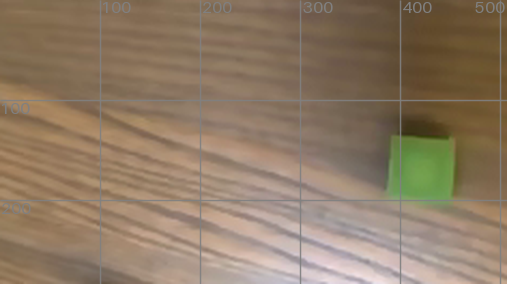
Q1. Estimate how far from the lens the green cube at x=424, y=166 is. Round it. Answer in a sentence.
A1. As far as I can tell, the green cube at x=424, y=166 is 29 centimetres from the camera.

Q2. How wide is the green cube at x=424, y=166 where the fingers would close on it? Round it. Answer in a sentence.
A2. The breadth of the green cube at x=424, y=166 is about 3 centimetres.

